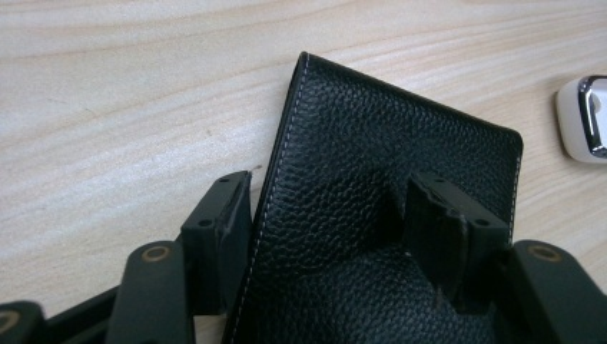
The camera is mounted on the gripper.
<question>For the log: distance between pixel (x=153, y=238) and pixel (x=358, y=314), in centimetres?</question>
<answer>7.6 cm</answer>
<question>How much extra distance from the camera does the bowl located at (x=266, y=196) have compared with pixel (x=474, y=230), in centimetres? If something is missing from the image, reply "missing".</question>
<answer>missing</answer>
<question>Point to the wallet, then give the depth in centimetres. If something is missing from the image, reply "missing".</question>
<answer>(x=372, y=164), 10.2 cm</answer>
